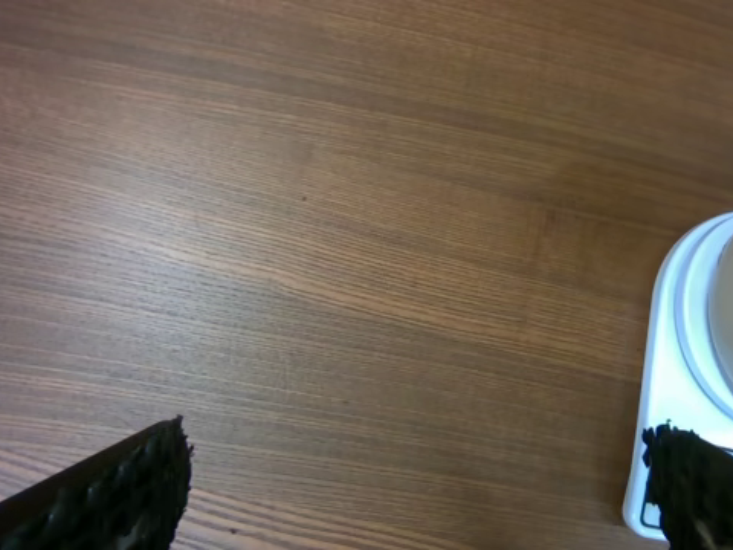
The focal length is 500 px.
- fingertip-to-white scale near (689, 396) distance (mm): 269
